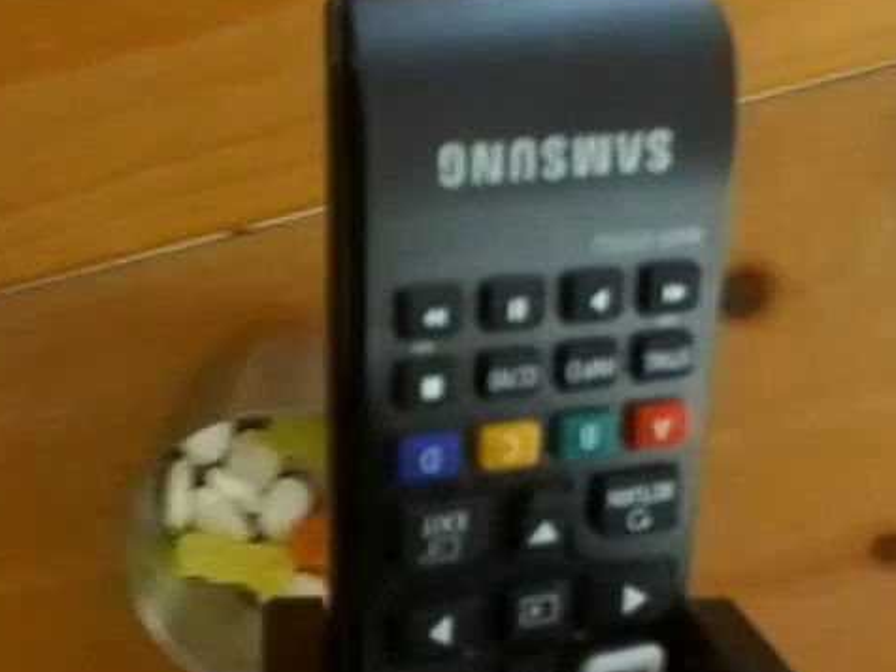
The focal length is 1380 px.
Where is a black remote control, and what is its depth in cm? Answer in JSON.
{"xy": [527, 72], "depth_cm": 13.8}
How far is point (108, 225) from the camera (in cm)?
32.6
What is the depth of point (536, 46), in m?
0.14
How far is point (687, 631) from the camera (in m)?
0.16
